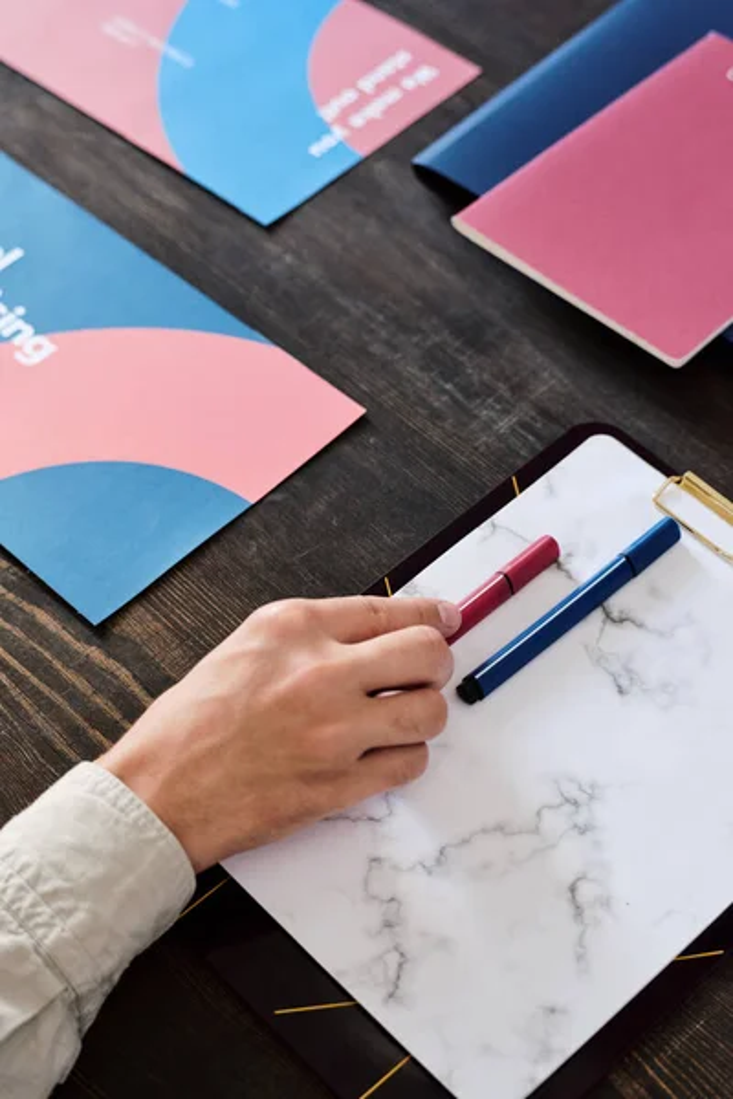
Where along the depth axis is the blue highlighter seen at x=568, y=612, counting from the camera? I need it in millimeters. Roughly 836 millimeters.
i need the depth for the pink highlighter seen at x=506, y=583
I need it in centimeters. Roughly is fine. Roughly 85 centimeters.
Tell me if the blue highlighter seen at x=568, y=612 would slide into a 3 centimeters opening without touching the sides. Yep.
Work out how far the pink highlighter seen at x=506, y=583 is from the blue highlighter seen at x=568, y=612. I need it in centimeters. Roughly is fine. Roughly 3 centimeters.
